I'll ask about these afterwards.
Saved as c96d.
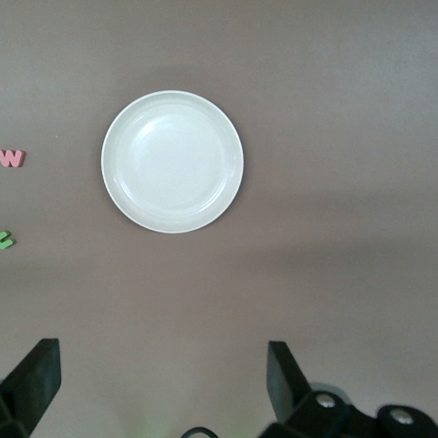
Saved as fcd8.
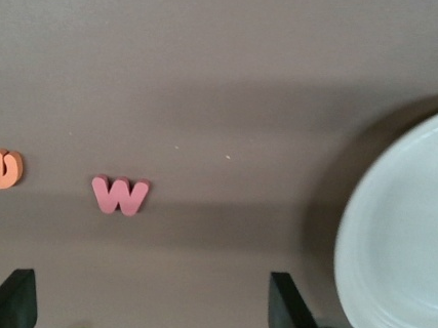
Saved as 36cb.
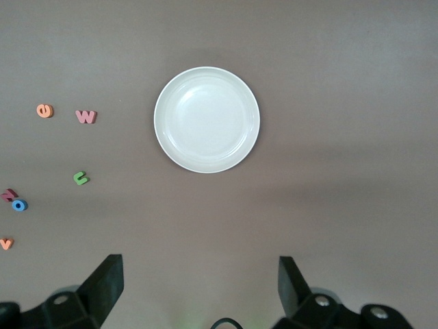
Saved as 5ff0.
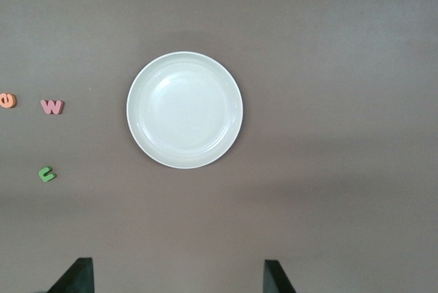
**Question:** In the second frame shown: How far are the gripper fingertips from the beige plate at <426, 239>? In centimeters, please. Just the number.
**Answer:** 19.9

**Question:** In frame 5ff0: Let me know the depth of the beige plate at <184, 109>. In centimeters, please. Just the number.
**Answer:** 51.5

